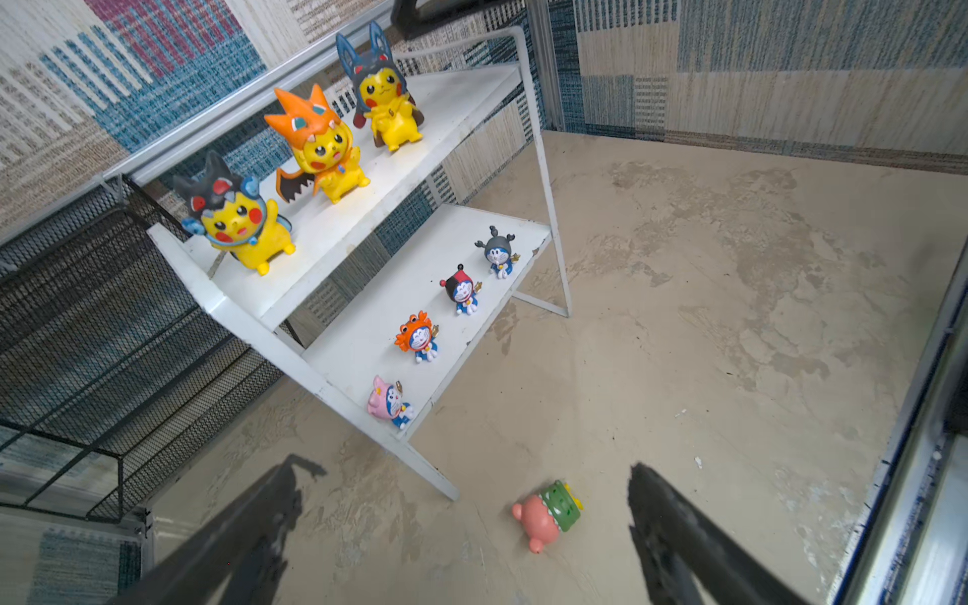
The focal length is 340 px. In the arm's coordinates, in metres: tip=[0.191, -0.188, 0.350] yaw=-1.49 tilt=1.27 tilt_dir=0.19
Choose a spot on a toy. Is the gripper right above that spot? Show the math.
Toy: pixel (243, 225)
Spot straight below the gripper: (586, 604)
Error right in the image ~ -0.120 m
Error up in the image ~ 0.133 m
Image right, in the arm's axes = (cos(yaw), sin(yaw)) = (cos(-1.49), sin(-1.49)) = (0.081, -0.997)
Image up, in the arm's axes = (-sin(yaw), cos(yaw)) = (0.997, 0.081)
Move = error right * image right + error up * image up = -0.120 * (0.081, -0.997) + 0.133 * (0.997, 0.081) = (0.123, 0.130) m
New position = tip + move = (0.191, -0.188) + (0.123, 0.130) = (0.314, -0.058) m
Distance to move = sqrt(0.123**2 + 0.130**2) = 0.179 m
Lined up (within 0.02 m)? 0.179 >= 0.02, so no
